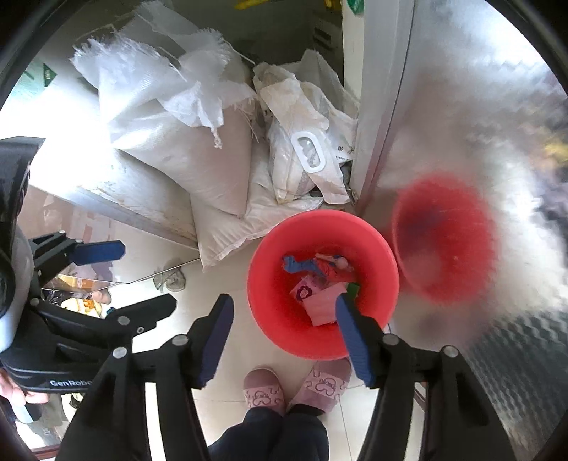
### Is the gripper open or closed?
The gripper is open, with its two fingers spread apart.

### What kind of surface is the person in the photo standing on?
The person is standing on a pale tiled floor.

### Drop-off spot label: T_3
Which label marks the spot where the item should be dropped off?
The item should be dropped off at T_3.

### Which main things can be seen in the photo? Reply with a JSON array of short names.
["red basin", "small colourful items", "white sacks", "plastic bag", "shiny metal panel", "pink shoes", "black gripper"]

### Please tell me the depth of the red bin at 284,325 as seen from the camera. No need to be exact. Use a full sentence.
Seen from the camera, the red bin at 284,325 lies at a depth of 36 centimeters.

